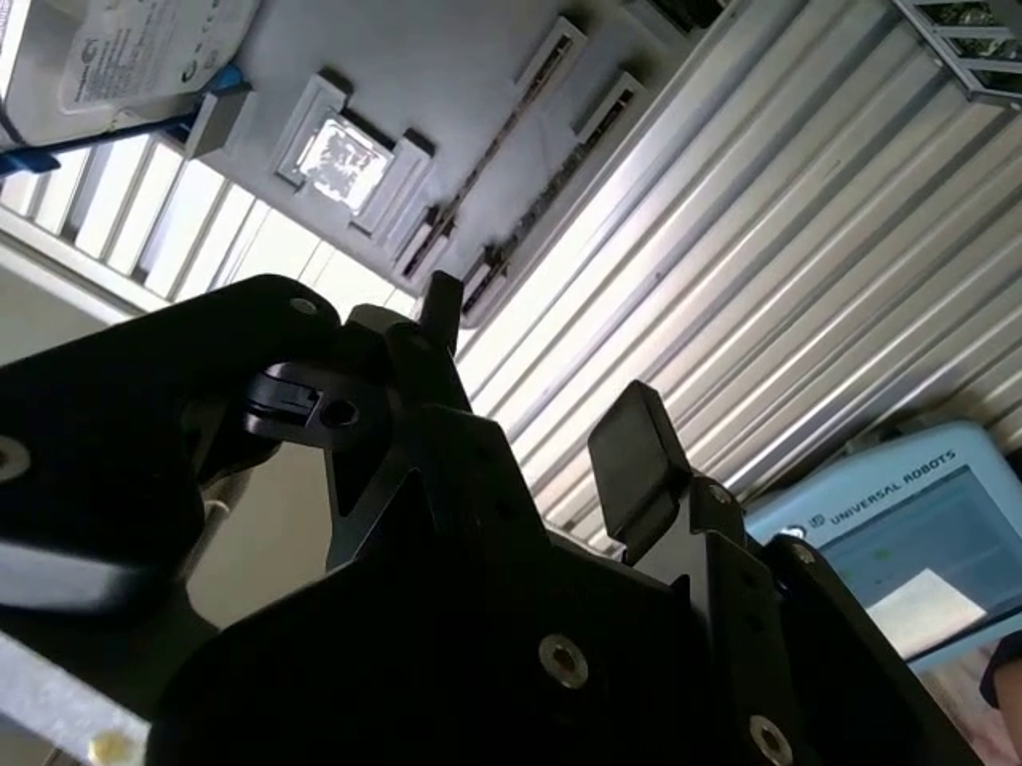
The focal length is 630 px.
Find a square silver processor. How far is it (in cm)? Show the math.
Position in the image: (342, 160)
Edge pixels: (311, 140), (375, 186)
Size in the image = sqrt((375 - 311)^2 + (186 - 140)^2) = 79 px
Real size: about 3.7 cm
Distance = focal length * real size / size in the image = 630 * 3.7 / 79 = 29.5 cm
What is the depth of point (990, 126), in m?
0.311
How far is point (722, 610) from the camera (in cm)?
8.1
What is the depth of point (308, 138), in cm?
30.2
